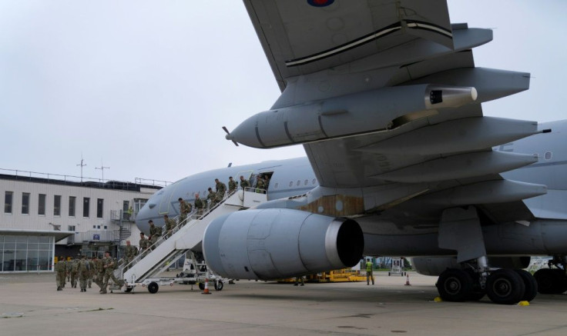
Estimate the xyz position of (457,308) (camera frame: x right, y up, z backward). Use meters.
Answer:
(3.28, -2.65, -11.05)

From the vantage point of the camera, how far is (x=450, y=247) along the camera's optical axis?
512 inches

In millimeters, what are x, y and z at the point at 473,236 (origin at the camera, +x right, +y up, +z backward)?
(4099, -1480, -12695)

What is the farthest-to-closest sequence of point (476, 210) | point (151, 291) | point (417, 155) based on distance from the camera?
point (151, 291) > point (476, 210) > point (417, 155)

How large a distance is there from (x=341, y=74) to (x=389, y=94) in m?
0.98

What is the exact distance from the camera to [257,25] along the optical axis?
8.83m

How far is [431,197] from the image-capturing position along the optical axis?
42.3 ft

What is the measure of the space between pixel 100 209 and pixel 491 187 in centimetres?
4050

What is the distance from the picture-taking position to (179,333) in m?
7.68

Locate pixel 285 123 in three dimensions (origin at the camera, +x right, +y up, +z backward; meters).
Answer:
(0.03, 0.70, -9.18)

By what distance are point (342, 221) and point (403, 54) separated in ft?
15.8

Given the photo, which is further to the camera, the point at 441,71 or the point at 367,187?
the point at 367,187

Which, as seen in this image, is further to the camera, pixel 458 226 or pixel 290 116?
pixel 458 226

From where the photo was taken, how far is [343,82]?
9.16m

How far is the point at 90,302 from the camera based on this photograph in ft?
43.3

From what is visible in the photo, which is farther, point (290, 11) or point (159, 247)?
point (159, 247)

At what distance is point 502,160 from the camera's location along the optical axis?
11016 mm

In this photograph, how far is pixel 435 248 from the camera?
49.3 feet

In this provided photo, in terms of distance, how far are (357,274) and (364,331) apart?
19391 millimetres

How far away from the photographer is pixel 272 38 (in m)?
8.99

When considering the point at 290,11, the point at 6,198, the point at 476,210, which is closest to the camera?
the point at 290,11

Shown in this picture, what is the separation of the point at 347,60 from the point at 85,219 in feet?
135

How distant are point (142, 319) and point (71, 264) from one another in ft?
45.9
